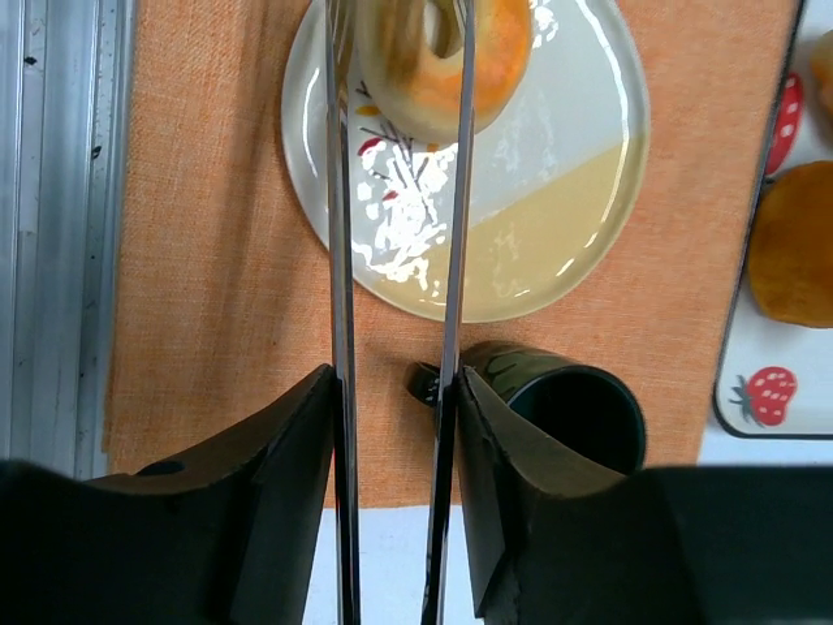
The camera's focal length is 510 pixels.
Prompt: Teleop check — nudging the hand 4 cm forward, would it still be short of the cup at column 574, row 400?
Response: yes

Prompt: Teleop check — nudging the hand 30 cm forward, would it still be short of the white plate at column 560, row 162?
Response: no

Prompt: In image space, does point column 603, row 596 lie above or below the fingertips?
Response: below

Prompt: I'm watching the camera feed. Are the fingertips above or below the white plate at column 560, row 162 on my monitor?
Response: below

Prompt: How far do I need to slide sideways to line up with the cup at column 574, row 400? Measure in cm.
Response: right by 9.4

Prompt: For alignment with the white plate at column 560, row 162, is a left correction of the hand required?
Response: no

